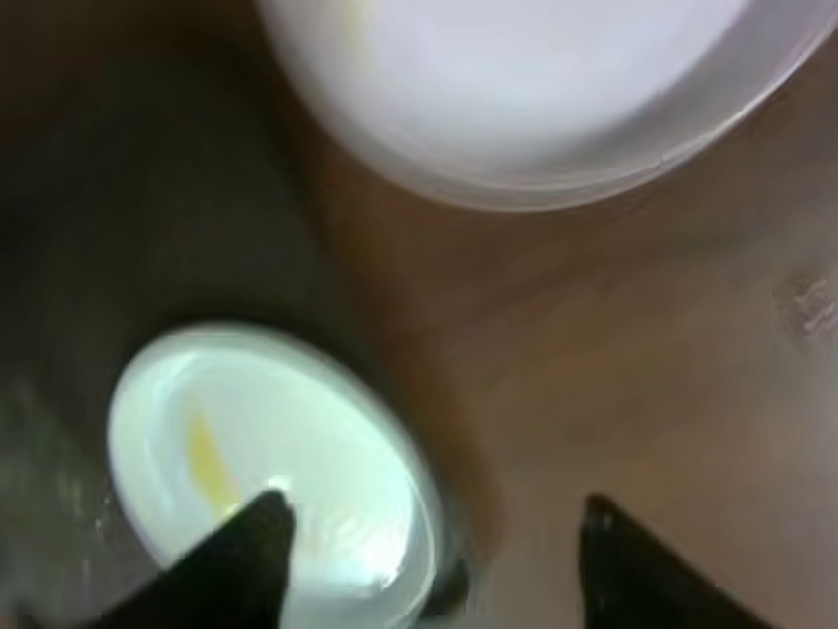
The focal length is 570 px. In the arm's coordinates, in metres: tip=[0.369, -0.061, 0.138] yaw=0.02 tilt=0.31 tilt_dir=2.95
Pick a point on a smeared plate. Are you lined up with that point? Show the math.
Smeared plate: pixel (254, 444)
Where the gripper would land: (542, 275)
Error right in the picture ~ -0.143 m
Error up in the picture ~ -0.108 m
Picture right, in the arm's axes = (cos(yaw), sin(yaw)) = (cos(0.02), sin(0.02)) = (1.000, 0.020)
Picture up, in the arm's axes = (-sin(yaw), cos(yaw)) = (-0.020, 1.000)
Move = error right * picture right + error up * picture up = -0.143 * (1.000, 0.020) + (-0.108) * (-0.020, 1.000) = (-0.141, -0.111) m
New position = tip + move = (0.369, -0.061) + (-0.141, -0.111) = (0.228, -0.172) m
Length of the move = sqrt((-0.141)**2 + (-0.111)**2) = 0.179 m
Lined up (within 0.02 m)? 0.179 >= 0.02, so no
